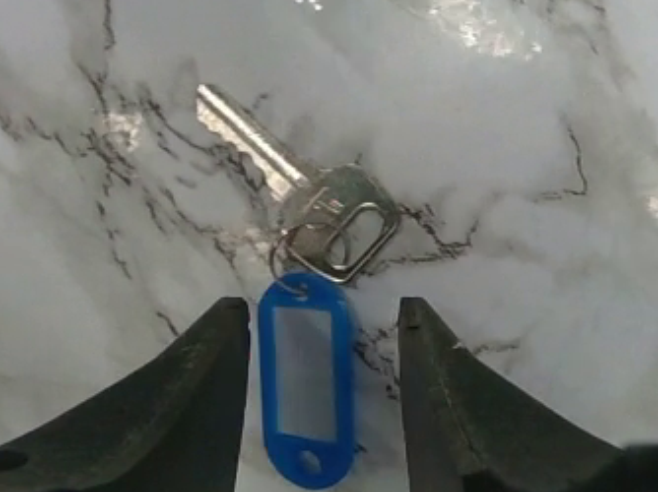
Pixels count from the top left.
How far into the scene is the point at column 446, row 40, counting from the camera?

Looks like 15.8 centimeters.

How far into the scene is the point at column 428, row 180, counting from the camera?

Looks like 16.3 centimeters.

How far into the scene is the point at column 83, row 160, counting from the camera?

Looks like 17.7 centimeters.

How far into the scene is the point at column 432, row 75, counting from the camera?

Looks like 16.0 centimeters.

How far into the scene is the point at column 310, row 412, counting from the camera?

Looks like 17.3 centimeters.

